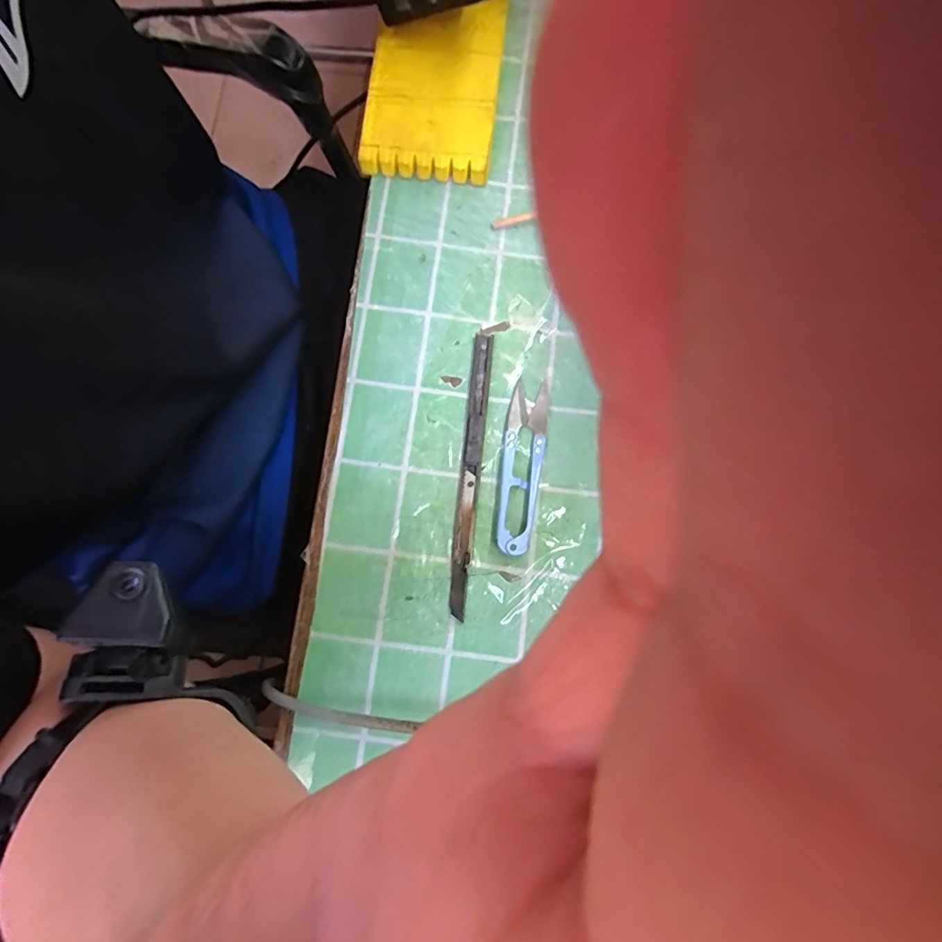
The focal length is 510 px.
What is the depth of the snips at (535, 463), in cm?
28.8
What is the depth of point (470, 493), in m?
0.285
